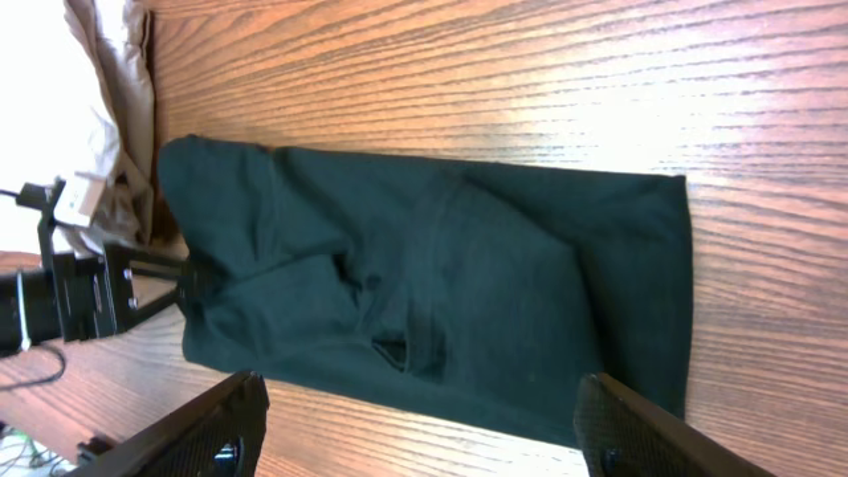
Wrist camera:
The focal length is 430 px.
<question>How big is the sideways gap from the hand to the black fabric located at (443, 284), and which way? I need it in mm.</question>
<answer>13 millimeters right</answer>
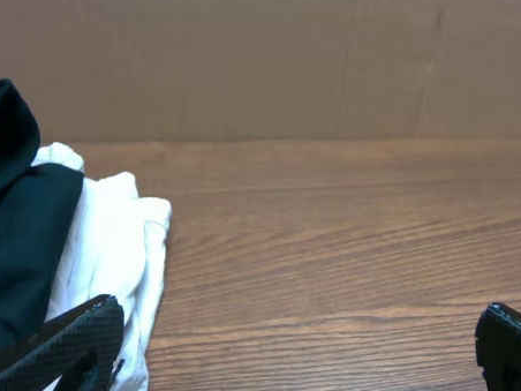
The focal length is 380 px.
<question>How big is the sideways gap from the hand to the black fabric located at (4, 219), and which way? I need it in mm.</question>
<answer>172 millimeters left</answer>
